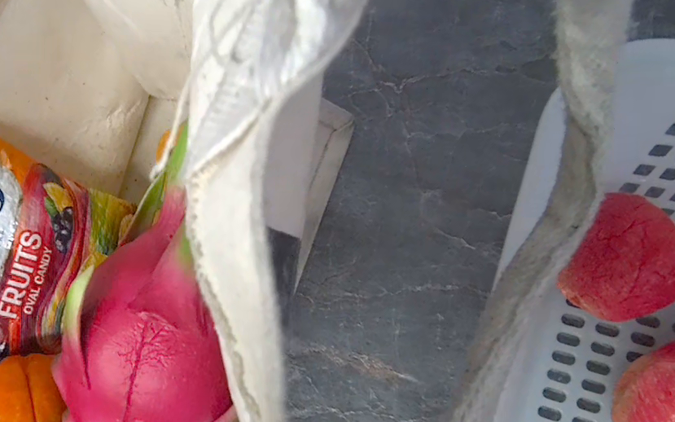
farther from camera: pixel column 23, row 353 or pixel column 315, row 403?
Pixel column 315, row 403
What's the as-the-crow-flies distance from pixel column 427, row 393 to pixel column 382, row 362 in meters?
Approx. 0.029 m
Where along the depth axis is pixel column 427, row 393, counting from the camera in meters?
Approx. 0.324 m
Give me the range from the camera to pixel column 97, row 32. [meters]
Approx. 0.296 m
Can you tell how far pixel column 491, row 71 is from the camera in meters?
Approx. 0.373 m
